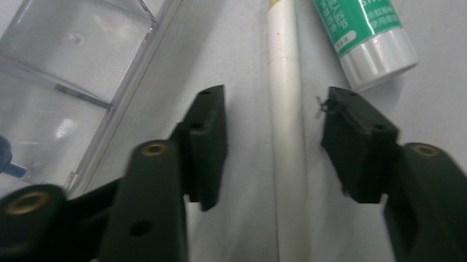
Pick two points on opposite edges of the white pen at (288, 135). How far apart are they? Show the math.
Real size ≈ 1.2 cm
Edge pixels: (273, 137), (303, 135)
Apparent size = √((303 - 273)² + (137 - 135)²) = 30 px
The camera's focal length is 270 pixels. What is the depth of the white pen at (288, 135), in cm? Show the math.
Depth = focal length · real size / apparent size = 270 · 1.2 / 30 = 10.8 cm
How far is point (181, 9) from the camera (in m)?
0.116
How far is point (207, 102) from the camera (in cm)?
8.6
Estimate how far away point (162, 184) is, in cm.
5.9
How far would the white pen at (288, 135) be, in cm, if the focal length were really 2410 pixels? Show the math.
Depth = focal length · real size / apparent size = 2410 · 1.2 / 30 = 96.4 cm
